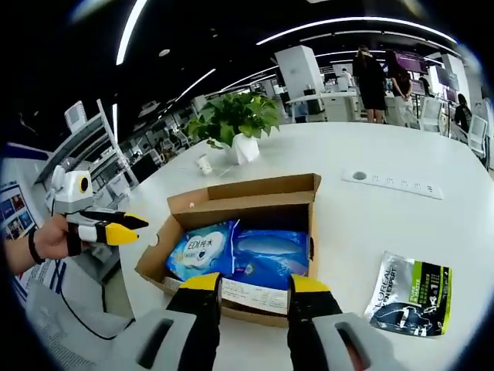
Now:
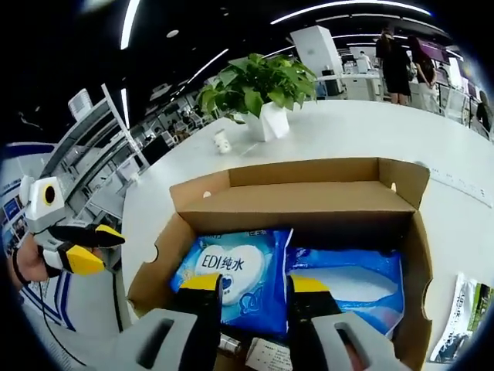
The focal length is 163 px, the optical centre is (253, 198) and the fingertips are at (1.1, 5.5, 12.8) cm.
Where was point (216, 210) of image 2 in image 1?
[198, 211]
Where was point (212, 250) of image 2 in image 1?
[194, 238]
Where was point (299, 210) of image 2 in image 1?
[247, 207]
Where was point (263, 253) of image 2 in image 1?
[224, 235]
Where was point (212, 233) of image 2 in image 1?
[194, 228]
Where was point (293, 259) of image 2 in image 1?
[239, 234]
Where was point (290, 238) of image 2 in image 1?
[238, 223]
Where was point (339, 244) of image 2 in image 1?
[273, 227]
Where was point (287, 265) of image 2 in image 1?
[234, 237]
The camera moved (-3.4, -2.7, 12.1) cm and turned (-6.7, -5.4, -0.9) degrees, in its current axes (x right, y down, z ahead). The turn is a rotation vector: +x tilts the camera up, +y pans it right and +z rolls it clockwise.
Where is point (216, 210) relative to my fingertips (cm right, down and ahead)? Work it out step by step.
Same point in image 1: (198, 211)
Lens distortion: small
Corrected for the turn = (198, 211) rotated by (6.7, 5.4, 0.9) degrees = (215, 191)
Disparity in y = 191 - 210 = -19 px
Pixels from centre = 191 - 198 = -7 px
Depth = (focal length · move down - pixels from centre · move ahead) / disparity = (163 · (-2.7) - (-7) · 12.1) / (-19) = (-440.1 - (-84.7)) / (-19) = -355.4 / (-19) = 18.7 cm
Right of the camera = (x - centre x) · depth / focal length = (216 - 253) · 18.7 / 163 = -4.2 cm
Down from the camera = (y - centre y) · depth / focal length = (210 - 198) · 18.7 / 163 = 1.4 cm
From the fingertips = (right, down, depth) - fingertips = (-4.2, 1.4, 18.7) - (1.1, 5.5, 12.8) = (-5.3, -4.1, 5.9) cm
Is that point where the fingertips would close? no
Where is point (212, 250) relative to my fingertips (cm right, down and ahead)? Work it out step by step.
Same point in image 1: (194, 238)
Lens distortion: small
Corrected for the turn = (194, 238) rotated by (6.7, 5.4, 0.9) degrees = (211, 217)
Disparity in y = 217 - 250 = -33 px
Pixels from centre = 217 - 198 = 19 px
Depth = (focal length · move down - pixels from centre · move ahead) / disparity = (163 · (-2.7) - 19 · 12.1) / (-33) = (-440.1 - 229.9) / (-33) = -670 / (-33) = 20.3 cm
Right of the camera ≈ -5.4 cm
Down from the camera ≈ 6.8 cm
From the fingertips = (right, down, depth) - fingertips = (-5.4, 6.8, 20.3) - (1.1, 5.5, 12.8) = (-6.5, 1.3, 7.5) cm
Is that point where the fingertips would close? no
